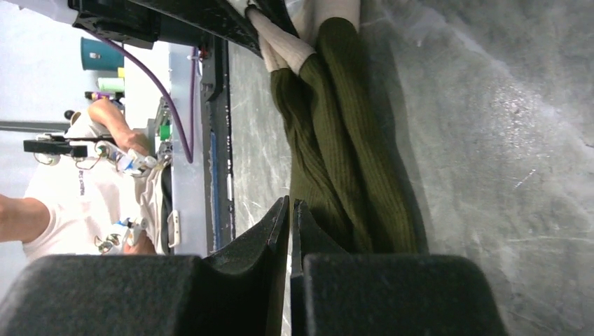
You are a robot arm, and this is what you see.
**Which of these is closer to the viewer: pixel <551, 271> or pixel <187, 185>? Reply in plain English.**
Weighing pixel <551, 271> against pixel <187, 185> for camera distance, the nearer is pixel <551, 271>.

**I want to know how far pixel <526, 211> is from the camera. (Unit: millimeters) Reply in plain English.**
The photo places pixel <526, 211> at a depth of 90 millimetres.

**Of pixel <73, 97> and pixel <88, 229>, is the latter farther from the camera?**
No.

**Report the point-to-point distance between pixel <88, 229> and pixel <73, 97>. (Unit: millimeters) Reply in plain English.**
The real-world distance between pixel <88, 229> and pixel <73, 97> is approximately 1734 millimetres.

**what is distance of pixel <454, 215> to the camera
(Unit: millimeters) Reply in plain English.**
Pixel <454, 215> sits 111 millimetres from the camera.

